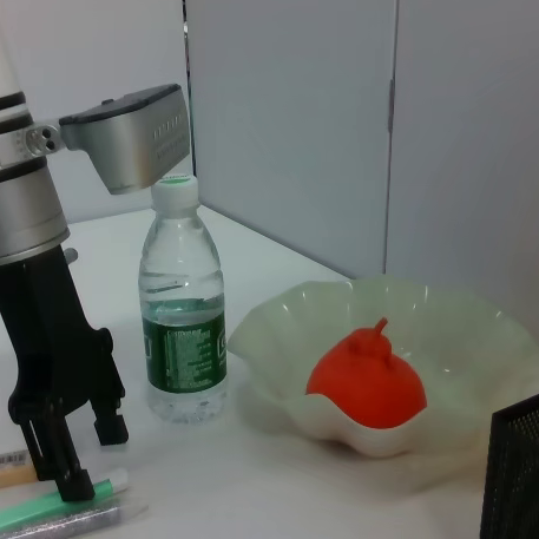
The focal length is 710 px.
Query: Tell me the distance between the camera and the bottle.
Result: 0.488 meters.
Query: Measure the width of the bottle from the image.
Result: 0.059 meters.
Query: What's the distance from my viewpoint to the art knife?
Result: 0.427 meters.
